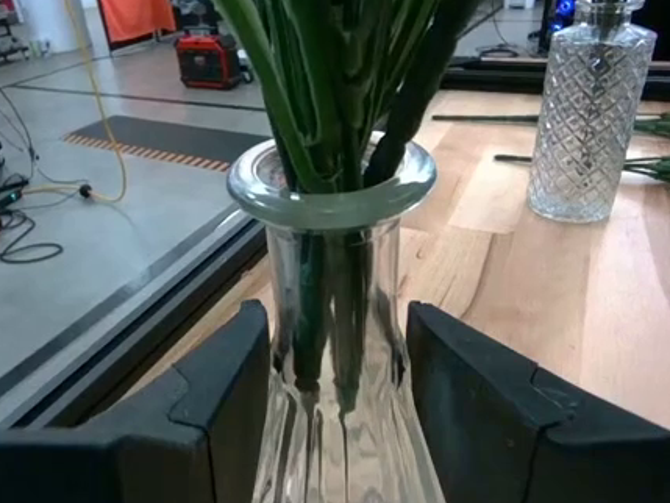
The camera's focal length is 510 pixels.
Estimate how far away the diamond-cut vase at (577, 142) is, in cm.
29.9
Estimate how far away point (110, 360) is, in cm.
23.8
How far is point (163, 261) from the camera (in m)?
1.932
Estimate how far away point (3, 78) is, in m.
4.561
